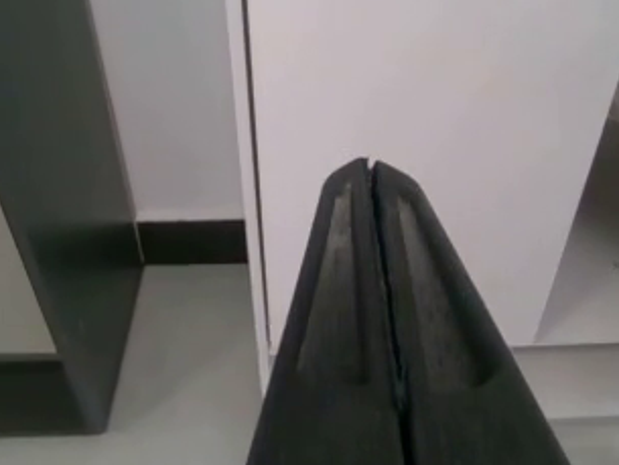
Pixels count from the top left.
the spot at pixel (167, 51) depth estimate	0.65 metres
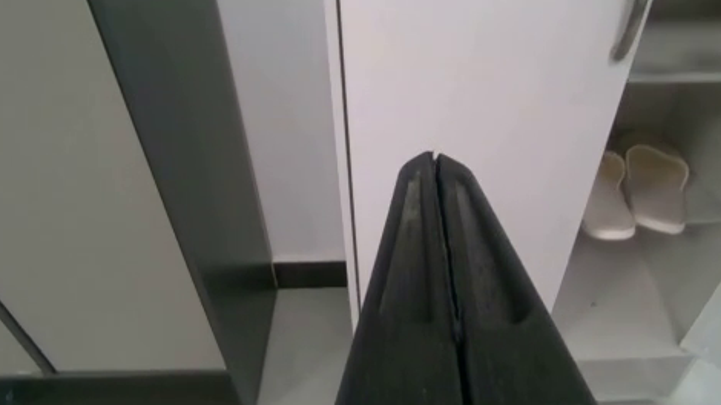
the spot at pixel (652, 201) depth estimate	0.56 metres
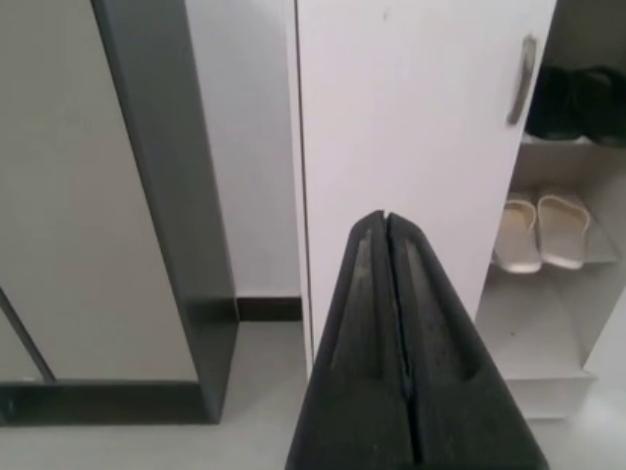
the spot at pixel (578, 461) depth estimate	0.76 metres
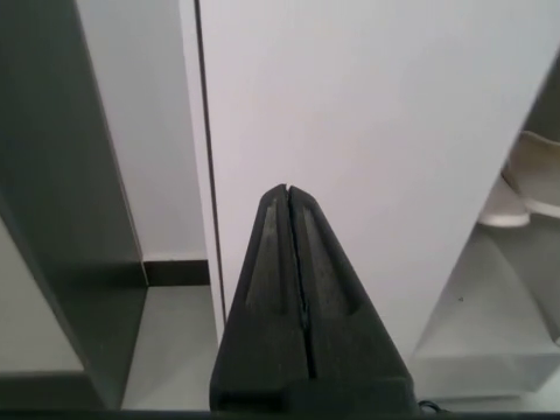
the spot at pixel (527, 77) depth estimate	0.25 metres
